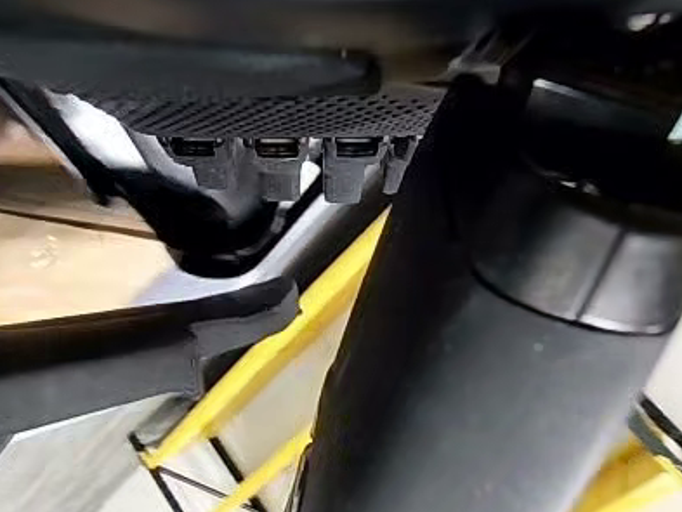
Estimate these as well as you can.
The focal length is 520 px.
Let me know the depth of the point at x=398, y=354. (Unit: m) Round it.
0.07 metres
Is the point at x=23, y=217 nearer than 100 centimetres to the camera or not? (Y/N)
Y
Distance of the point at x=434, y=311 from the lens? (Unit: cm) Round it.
7 centimetres
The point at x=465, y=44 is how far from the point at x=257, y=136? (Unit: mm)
49 millimetres
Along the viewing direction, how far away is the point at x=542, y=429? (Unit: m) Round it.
0.07 metres
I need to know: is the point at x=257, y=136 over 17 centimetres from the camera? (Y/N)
N
